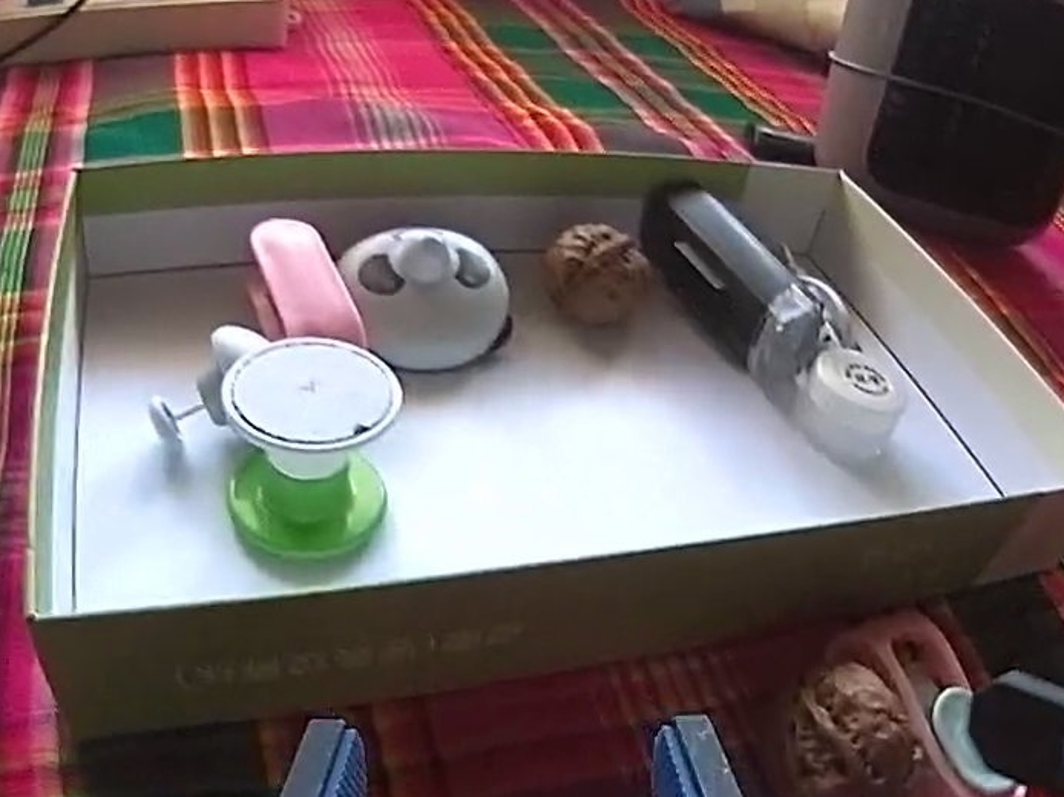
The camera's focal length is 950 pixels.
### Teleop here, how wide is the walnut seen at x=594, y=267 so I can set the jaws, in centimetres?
2.9 cm.

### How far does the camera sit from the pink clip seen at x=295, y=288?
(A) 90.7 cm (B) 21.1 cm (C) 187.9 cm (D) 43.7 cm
(B)

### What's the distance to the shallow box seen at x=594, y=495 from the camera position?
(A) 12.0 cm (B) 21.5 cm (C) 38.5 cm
(B)

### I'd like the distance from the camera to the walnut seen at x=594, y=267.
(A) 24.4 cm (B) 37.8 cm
(A)

